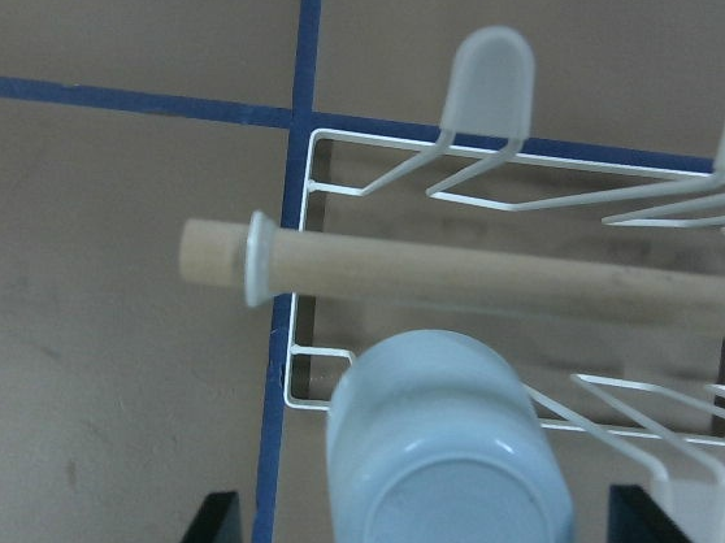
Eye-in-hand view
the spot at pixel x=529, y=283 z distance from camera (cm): 12.5
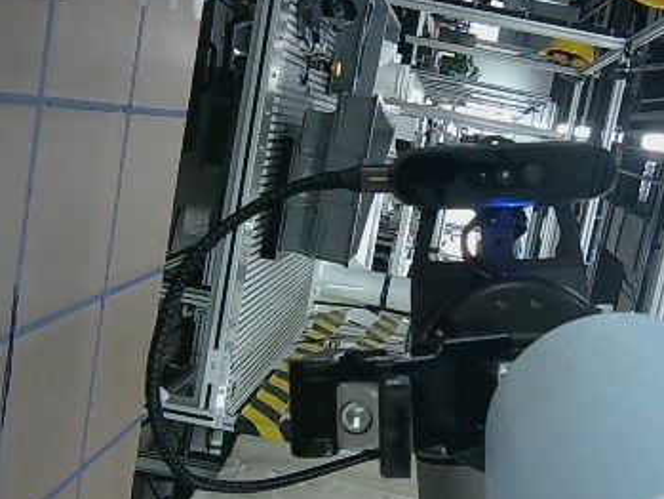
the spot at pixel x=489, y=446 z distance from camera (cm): 18.4
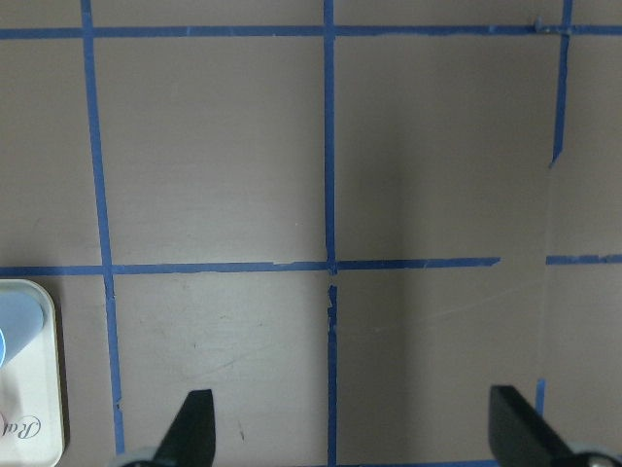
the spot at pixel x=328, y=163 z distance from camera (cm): 47.6
